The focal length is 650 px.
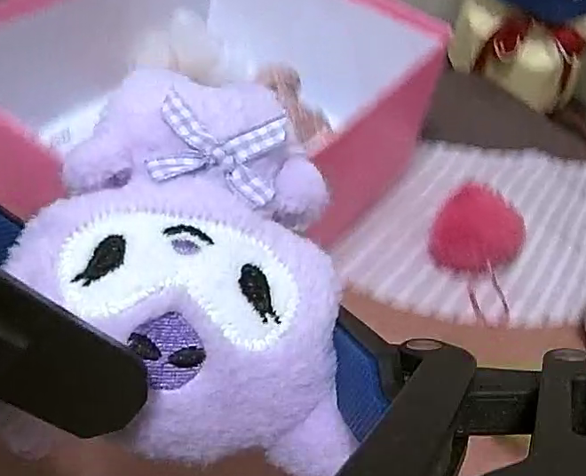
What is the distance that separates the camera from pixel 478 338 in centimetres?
37.9

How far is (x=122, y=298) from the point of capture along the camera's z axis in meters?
0.11

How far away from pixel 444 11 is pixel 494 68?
0.26 metres

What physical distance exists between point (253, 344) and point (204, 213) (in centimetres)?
2.8

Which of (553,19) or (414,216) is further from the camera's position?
(553,19)

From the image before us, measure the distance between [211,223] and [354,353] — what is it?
37mm

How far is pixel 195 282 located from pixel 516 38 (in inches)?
32.52

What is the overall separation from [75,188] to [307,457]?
77mm

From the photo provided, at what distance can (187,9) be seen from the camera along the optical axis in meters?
0.49

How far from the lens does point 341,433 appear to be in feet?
0.41

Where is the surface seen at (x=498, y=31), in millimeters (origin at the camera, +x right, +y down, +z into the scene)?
(285, -265, 832)

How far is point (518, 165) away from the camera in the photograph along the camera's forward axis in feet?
1.70

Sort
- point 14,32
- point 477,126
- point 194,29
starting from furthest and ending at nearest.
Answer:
1. point 477,126
2. point 194,29
3. point 14,32

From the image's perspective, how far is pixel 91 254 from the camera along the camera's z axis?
0.394 ft

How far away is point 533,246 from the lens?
1.463 feet

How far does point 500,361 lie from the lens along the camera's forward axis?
37.0 cm

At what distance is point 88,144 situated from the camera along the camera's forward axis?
0.461 feet

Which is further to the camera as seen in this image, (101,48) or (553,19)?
(553,19)

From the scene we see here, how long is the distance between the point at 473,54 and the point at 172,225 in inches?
32.89

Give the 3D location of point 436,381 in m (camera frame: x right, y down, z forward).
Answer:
(0.021, 0.021, 0.093)

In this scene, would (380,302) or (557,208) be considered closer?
(380,302)

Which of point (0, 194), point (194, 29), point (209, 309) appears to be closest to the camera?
point (209, 309)

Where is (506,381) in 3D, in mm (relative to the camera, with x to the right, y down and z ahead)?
(34, 23, 99)
